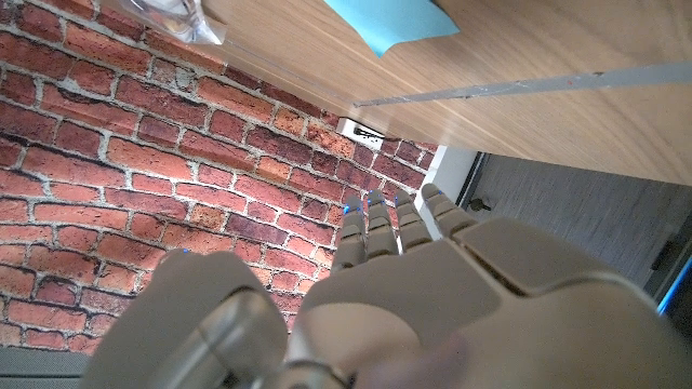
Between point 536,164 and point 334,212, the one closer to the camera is point 334,212.
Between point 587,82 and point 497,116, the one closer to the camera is point 587,82.
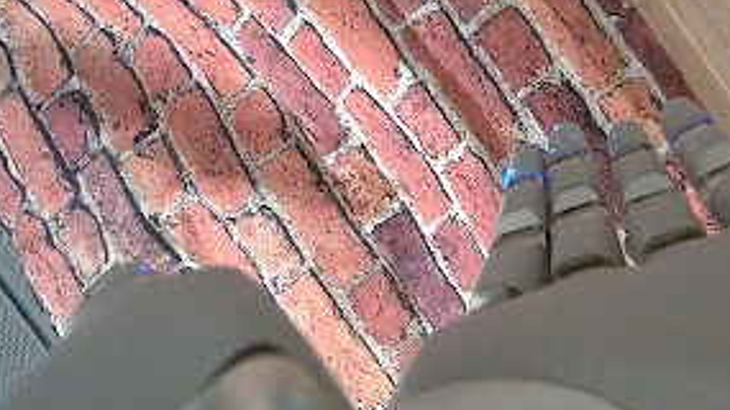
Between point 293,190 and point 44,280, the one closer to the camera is point 293,190.
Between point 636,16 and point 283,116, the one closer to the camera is point 636,16.
